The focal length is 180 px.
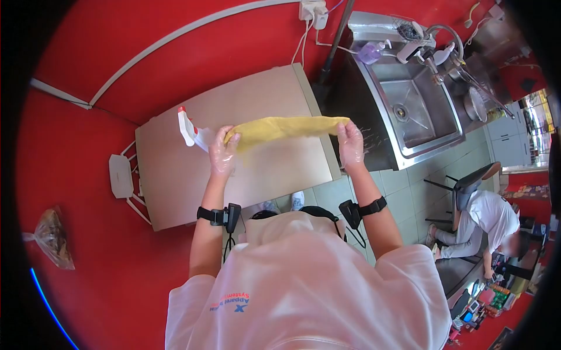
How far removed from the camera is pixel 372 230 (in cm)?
35.6

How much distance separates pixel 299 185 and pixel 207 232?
1.243ft

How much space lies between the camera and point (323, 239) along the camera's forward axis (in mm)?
321

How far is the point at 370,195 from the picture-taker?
0.37 m

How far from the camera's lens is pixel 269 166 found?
66.1 cm

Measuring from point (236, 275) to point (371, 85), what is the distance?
0.76 meters

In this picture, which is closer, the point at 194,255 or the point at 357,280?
the point at 357,280

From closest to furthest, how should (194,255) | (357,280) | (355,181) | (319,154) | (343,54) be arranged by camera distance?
(357,280), (194,255), (355,181), (319,154), (343,54)

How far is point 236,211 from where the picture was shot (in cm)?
40.2

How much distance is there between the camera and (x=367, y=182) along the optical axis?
1.215 feet

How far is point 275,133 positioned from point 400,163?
19.93 inches

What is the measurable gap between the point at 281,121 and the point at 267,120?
0.03 metres

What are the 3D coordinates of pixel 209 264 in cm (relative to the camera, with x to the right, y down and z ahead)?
(-16.0, 18.4, 30.2)

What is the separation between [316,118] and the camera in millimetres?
352

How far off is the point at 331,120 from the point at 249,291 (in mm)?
340

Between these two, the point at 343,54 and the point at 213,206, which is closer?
the point at 213,206

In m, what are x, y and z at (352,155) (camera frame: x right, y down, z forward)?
(0.135, -0.037, 0.365)

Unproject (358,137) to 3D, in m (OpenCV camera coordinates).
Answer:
(0.148, -0.077, 0.361)

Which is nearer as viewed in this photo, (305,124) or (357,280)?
(357,280)

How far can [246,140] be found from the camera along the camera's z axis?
16.87 inches

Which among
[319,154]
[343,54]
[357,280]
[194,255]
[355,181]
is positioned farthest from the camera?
[343,54]

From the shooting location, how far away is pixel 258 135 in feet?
1.36

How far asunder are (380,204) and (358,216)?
0.06 metres
